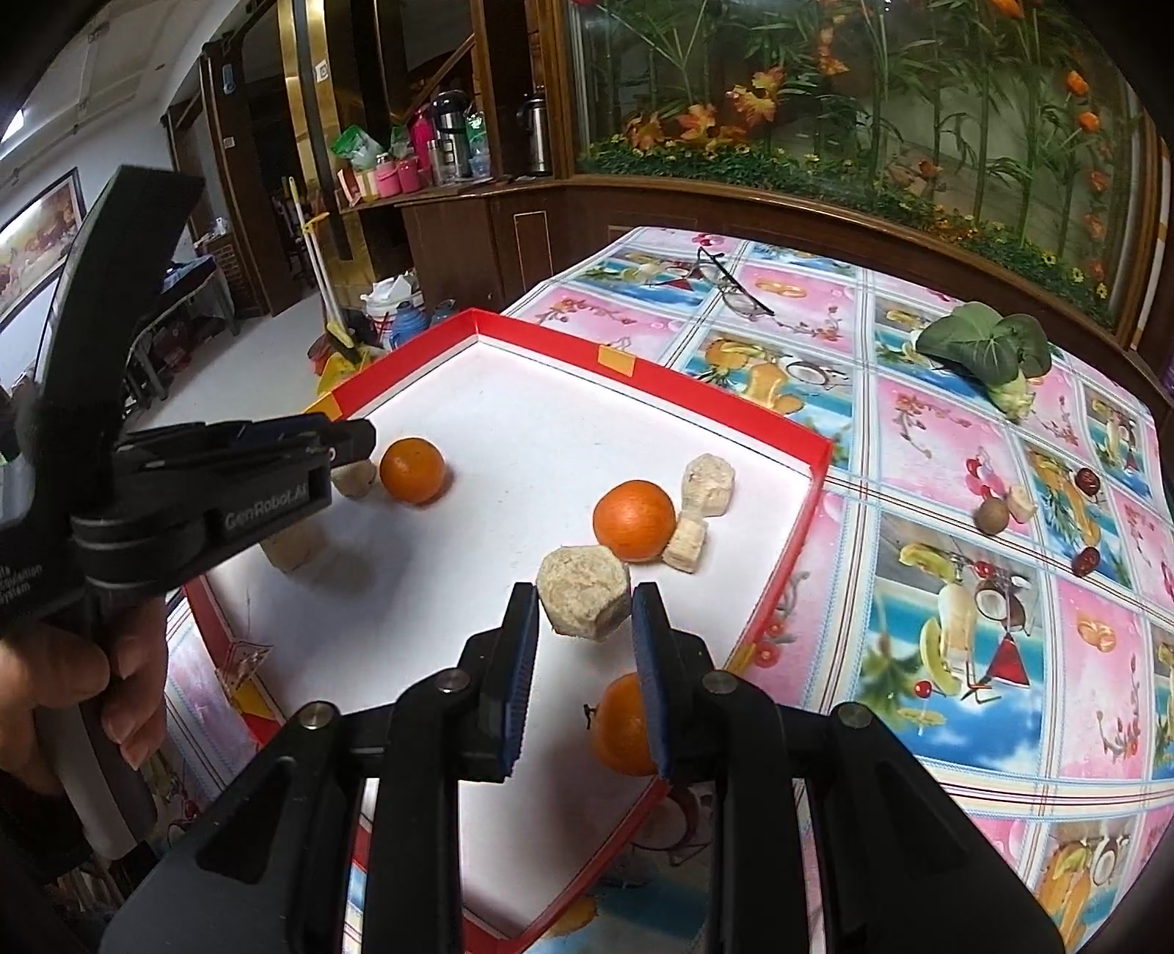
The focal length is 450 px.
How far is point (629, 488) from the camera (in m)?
0.171
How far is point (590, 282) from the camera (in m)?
0.388
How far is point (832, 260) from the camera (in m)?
0.393
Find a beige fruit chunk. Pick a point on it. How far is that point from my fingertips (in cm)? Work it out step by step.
Where the fingertips would meet: at (585, 609), depth ≈ 12.9 cm
Beige fruit chunk: at (585, 584), depth ≈ 11.9 cm
Ahead = object depth - fingertip depth = 11.9 - 12.9 = -1.0 cm
Right of the fingertips ≈ 0.0 cm
Down from the fingertips ≈ -1.0 cm
Straight-line distance = √(ahead² + right² + down²) = √((-1.0)² + 0.0² + (-1.0)²) = 1.4 cm
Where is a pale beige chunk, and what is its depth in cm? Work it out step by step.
Position in the image: (682, 555)
Edges: (675, 568), (700, 517)
Apparent span = √((700 - 675)² + (568 - 517)²) = 57 px
Real span ≈ 2.2 cm
Distance = focal length × real span / apparent span = 450 × 2.2 / 57 = 17.4 cm
